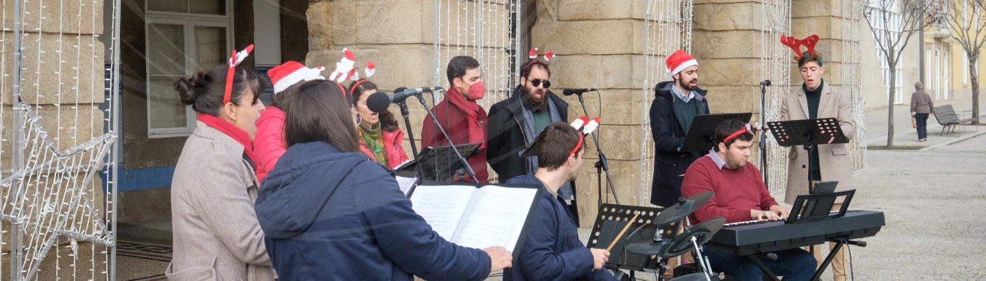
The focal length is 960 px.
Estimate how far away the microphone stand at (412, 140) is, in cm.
350.8
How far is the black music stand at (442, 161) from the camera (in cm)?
420.3
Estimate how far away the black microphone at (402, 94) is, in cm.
327.1
